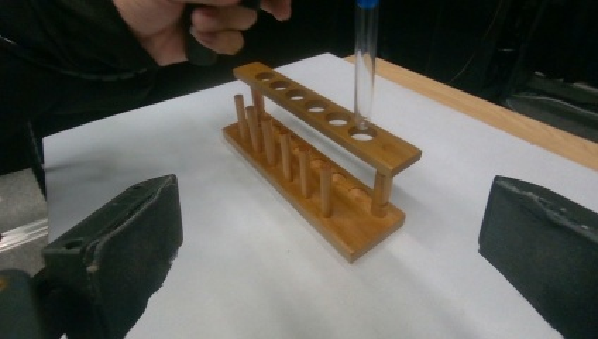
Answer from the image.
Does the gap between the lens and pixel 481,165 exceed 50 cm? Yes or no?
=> no
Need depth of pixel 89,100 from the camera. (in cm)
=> about 25.8 cm
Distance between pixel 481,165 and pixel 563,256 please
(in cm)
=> about 31.4 cm
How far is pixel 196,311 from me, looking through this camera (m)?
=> about 0.230 m
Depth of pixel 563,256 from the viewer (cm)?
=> about 6.4 cm
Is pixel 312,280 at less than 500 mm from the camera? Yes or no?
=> yes
